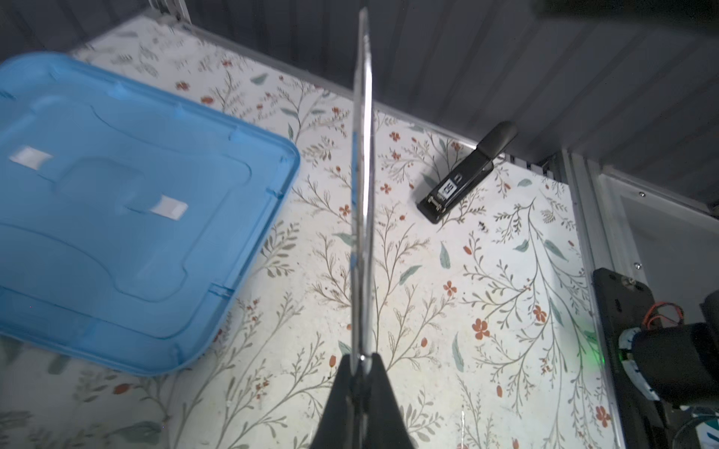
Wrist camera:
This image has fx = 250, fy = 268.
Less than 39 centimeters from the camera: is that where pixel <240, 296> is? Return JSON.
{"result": true}
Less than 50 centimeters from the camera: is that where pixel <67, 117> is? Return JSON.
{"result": true}
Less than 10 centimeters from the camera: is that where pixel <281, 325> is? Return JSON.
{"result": false}
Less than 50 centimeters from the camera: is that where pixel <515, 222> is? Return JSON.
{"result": true}
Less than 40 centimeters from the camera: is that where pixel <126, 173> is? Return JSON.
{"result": true}
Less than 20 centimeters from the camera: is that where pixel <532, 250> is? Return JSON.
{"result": false}
